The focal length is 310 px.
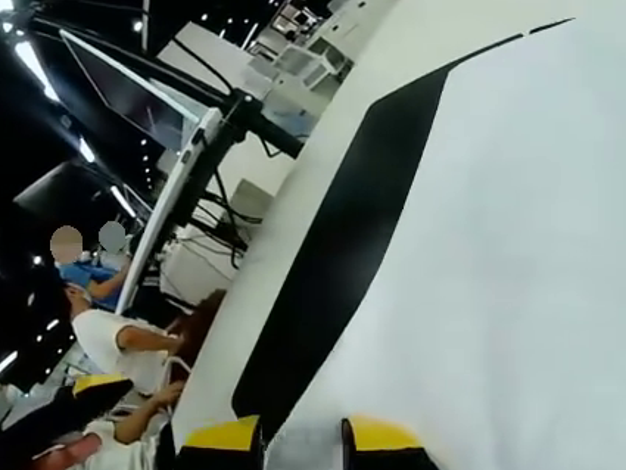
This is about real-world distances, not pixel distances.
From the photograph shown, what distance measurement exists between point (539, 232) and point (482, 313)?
0.120 ft

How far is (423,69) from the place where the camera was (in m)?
0.26

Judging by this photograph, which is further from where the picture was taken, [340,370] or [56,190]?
[56,190]

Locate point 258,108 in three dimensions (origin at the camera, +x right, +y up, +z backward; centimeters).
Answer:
(-8.7, 21.3, -48.4)

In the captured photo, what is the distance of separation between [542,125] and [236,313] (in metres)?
0.31

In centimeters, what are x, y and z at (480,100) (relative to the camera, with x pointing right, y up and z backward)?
(10.1, 8.5, -15.8)

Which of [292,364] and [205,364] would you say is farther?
[205,364]

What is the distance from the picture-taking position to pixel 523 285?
0.281ft

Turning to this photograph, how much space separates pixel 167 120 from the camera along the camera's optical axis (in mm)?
369

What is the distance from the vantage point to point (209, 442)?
0.07m

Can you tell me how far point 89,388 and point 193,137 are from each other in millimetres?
254

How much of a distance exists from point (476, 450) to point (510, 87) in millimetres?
178

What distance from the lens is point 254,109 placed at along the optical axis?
477 mm

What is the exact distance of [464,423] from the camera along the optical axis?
0.246 ft

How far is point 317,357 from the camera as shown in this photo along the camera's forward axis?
163 mm

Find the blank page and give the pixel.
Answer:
(581, 223)

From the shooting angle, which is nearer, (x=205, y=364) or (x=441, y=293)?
(x=441, y=293)

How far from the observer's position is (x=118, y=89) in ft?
1.13
